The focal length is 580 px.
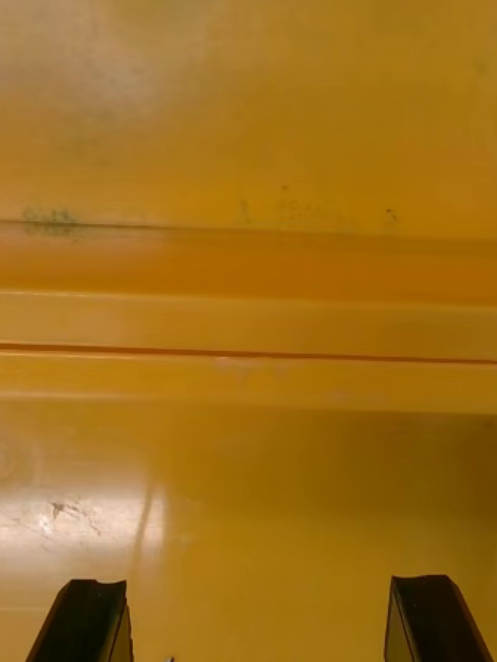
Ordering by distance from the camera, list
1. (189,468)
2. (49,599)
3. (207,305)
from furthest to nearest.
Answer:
(49,599), (189,468), (207,305)

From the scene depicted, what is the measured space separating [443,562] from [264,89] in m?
0.21

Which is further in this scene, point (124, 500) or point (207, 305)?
point (124, 500)

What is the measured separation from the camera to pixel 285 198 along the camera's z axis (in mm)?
201

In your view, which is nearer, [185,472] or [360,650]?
[185,472]

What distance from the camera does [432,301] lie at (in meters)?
0.15

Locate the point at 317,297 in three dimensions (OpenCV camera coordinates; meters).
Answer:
(0.018, -0.009, 0.150)

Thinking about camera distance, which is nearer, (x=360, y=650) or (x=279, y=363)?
(x=279, y=363)

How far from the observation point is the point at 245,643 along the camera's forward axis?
275mm

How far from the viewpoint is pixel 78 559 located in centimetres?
25.5

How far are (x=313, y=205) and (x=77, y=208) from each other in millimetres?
82

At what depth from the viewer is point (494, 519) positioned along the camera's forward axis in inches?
9.96

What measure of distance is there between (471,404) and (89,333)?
0.342ft

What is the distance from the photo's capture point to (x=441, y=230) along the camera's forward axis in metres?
0.21

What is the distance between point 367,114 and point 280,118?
0.03 meters

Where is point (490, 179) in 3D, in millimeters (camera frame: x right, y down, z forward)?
(85, -53, 200)

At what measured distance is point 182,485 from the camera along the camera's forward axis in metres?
0.24

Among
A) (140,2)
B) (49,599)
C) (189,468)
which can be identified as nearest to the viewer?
(140,2)

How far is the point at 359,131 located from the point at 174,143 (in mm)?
62

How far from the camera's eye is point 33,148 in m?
0.19

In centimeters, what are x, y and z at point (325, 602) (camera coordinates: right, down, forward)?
(3.6, 12.5, 26.7)

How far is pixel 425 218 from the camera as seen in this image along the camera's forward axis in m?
0.20

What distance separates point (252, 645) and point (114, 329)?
0.20m
